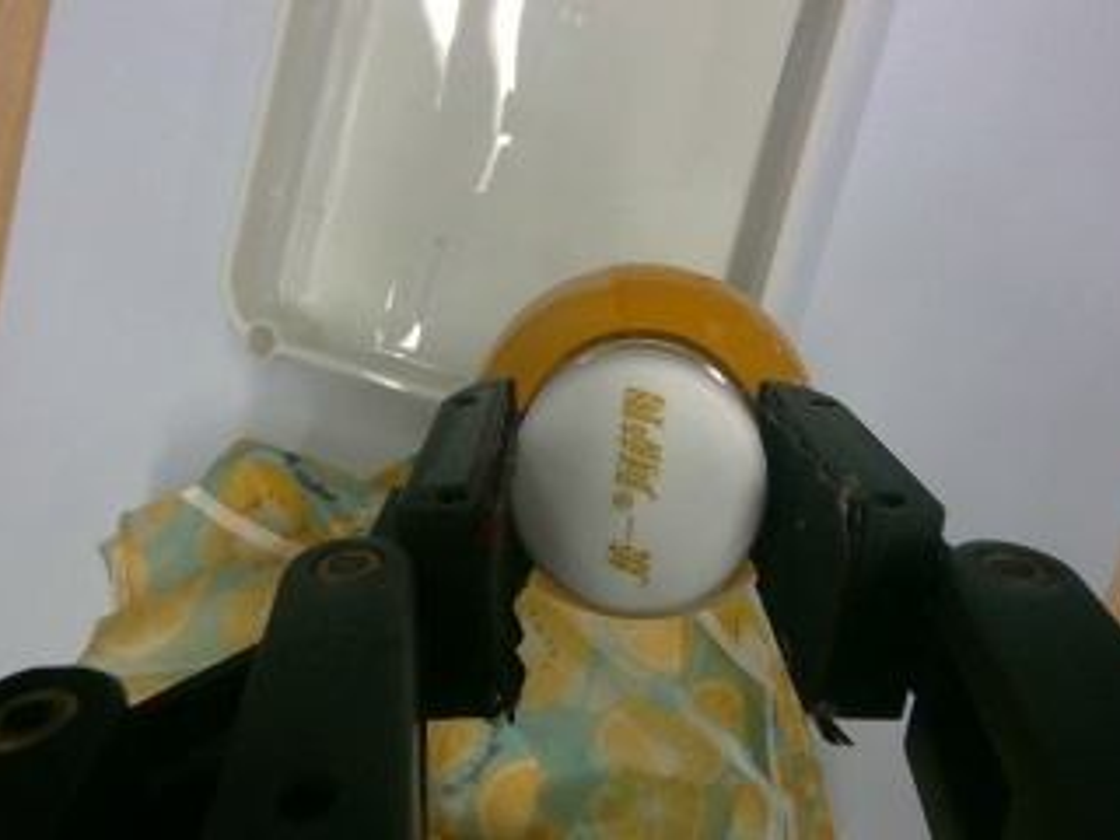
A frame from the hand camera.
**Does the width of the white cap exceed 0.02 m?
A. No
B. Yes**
B

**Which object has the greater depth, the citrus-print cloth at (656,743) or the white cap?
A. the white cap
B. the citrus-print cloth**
B

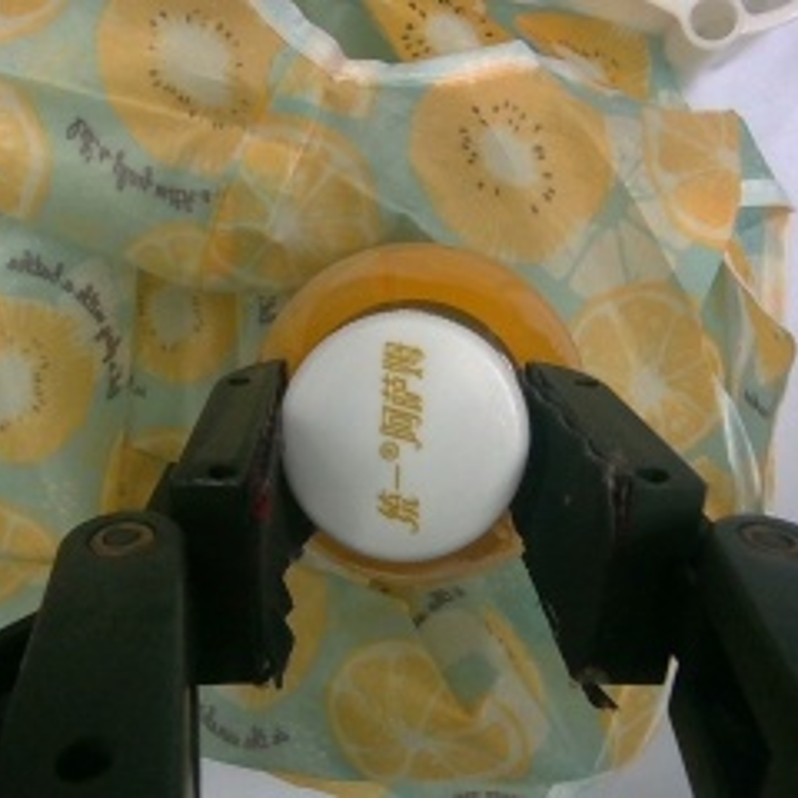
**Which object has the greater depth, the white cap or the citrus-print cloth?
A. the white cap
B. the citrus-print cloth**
B

